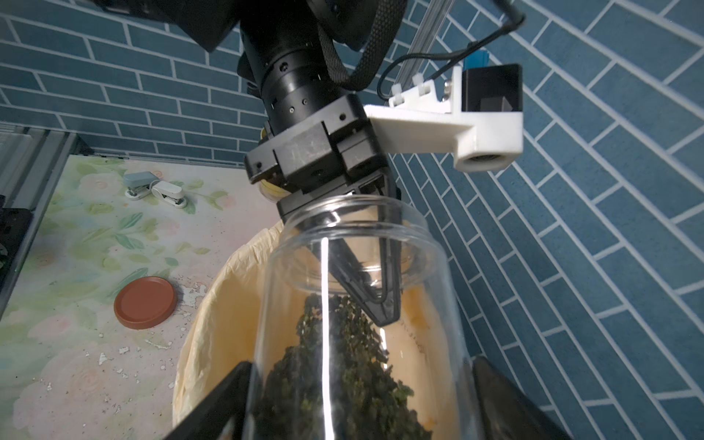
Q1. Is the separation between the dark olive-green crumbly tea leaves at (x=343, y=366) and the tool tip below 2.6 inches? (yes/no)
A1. yes

